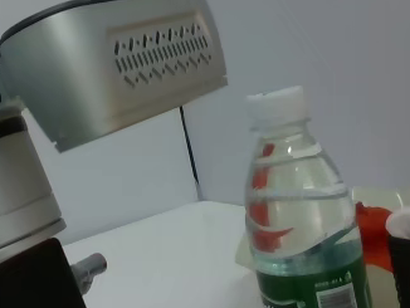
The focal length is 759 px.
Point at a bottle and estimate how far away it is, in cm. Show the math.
Location: (312, 272)
Edge pixels: (252, 262), (362, 242)
Span in the image = sqrt((362 - 252)**2 + (262 - 242)**2) = 112 px
Physical span ~ 6.0 cm
Depth = focal length * physical span / span in the image = 759 * 6.0 / 112 = 40.7 cm
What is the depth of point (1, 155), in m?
0.312
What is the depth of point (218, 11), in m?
0.867
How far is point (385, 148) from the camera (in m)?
0.703
